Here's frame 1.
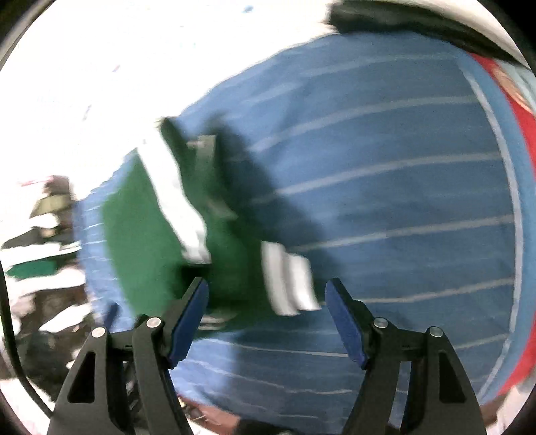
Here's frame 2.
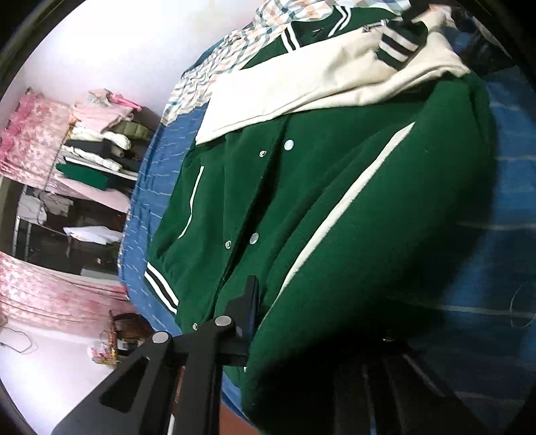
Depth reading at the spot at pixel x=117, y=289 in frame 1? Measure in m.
0.357
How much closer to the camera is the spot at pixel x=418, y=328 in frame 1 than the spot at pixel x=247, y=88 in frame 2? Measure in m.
0.217
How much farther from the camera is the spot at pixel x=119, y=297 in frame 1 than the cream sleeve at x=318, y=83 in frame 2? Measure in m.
0.132
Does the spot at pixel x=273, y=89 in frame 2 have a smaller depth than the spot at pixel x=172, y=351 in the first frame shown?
no
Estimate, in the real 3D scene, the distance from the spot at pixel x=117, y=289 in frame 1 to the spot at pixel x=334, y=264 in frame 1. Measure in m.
0.443
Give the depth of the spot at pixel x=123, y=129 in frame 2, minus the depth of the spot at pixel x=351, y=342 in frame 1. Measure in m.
1.289
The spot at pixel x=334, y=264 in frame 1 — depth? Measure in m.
0.186
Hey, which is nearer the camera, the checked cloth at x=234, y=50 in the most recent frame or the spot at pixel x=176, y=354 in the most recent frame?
spot at pixel x=176, y=354 in the most recent frame
